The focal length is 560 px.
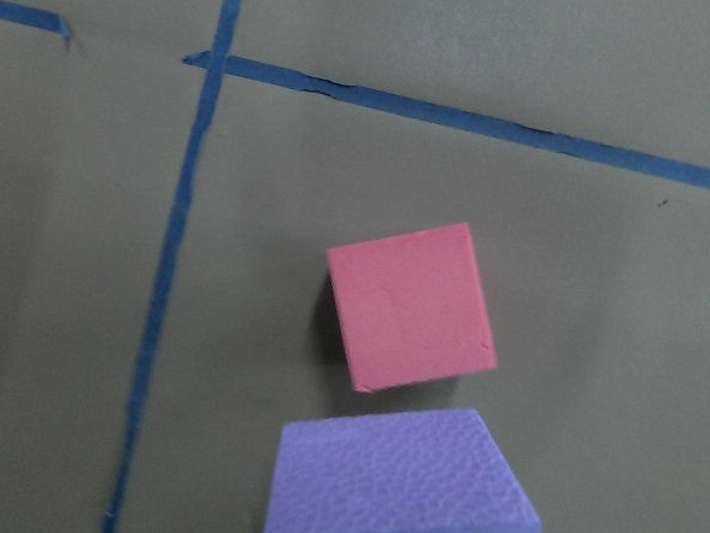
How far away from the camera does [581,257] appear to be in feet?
0.977

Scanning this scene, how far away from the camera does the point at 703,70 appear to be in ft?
0.958

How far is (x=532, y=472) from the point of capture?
0.991ft

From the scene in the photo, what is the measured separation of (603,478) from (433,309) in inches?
5.87

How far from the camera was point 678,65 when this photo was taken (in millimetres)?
293

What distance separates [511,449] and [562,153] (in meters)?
0.160

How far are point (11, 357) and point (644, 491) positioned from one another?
356 mm

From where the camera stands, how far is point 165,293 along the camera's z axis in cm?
30.8

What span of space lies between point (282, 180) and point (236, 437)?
144 millimetres

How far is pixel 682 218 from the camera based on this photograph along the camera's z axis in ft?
0.968

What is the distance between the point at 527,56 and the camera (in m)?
0.296

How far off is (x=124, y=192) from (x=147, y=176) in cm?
1.6

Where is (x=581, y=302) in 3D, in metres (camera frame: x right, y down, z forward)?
(0.121, 0.019, 0.299)

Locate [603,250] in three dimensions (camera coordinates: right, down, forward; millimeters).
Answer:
(132, -9, 297)

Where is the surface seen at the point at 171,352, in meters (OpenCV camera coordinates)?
(-0.102, 0.048, 0.309)

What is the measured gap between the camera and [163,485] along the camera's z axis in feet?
1.020

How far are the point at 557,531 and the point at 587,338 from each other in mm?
105

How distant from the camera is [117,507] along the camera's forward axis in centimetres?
31.2
